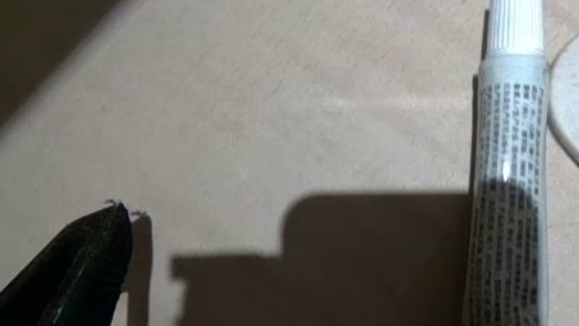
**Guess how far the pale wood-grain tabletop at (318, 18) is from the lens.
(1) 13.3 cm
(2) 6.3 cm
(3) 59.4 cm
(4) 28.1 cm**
1

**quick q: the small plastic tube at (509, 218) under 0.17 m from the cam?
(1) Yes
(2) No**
1

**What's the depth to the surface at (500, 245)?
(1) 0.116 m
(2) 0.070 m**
1

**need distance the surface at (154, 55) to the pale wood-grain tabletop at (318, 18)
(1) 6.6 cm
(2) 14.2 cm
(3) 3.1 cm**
3

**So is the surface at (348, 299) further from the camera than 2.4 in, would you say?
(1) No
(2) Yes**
2

